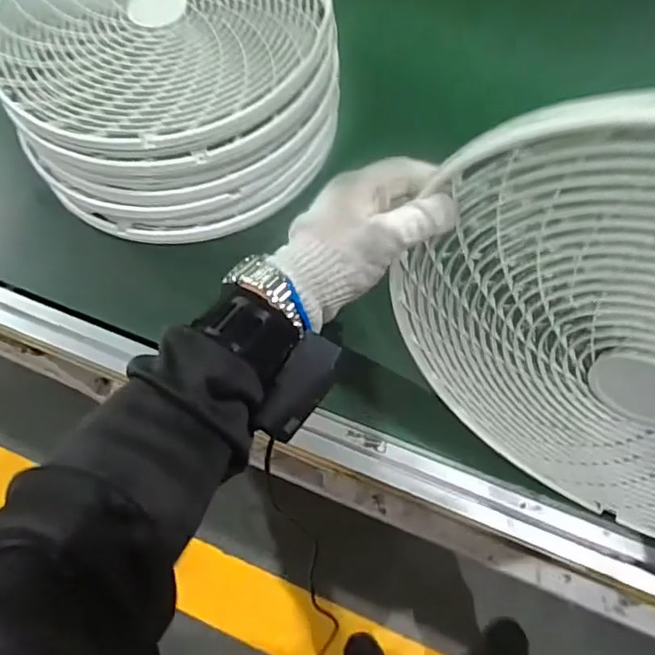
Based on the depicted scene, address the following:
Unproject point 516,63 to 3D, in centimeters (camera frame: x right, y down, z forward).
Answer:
(29.0, -40.3, 84.4)

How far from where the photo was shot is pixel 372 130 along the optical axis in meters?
0.895

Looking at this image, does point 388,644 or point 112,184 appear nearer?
point 112,184

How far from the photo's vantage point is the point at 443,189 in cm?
36.4

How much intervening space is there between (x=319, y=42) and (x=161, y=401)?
19.33 inches

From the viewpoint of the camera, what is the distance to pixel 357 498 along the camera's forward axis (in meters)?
0.891

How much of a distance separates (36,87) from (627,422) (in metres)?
0.681

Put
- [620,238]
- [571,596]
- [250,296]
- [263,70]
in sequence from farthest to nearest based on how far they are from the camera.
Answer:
[571,596] → [263,70] → [250,296] → [620,238]

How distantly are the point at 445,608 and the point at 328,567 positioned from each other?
0.877ft

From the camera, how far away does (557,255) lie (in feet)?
1.171

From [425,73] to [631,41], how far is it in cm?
29.8

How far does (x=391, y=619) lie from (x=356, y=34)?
3.777 ft

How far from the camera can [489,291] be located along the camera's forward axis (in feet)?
1.365

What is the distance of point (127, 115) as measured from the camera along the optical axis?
60.3cm

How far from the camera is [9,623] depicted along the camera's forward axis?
226mm

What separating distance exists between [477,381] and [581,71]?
0.607 m

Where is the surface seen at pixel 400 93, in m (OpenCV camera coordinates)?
(0.116, -0.369, 0.872)

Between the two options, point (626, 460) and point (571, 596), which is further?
point (571, 596)

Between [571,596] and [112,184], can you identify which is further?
[571,596]

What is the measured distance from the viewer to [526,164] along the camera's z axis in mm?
317

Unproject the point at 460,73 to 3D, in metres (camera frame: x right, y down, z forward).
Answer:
(0.207, -0.394, 0.856)

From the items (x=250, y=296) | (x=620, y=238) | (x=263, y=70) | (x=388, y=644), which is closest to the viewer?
(x=620, y=238)

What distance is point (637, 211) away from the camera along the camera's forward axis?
293 millimetres
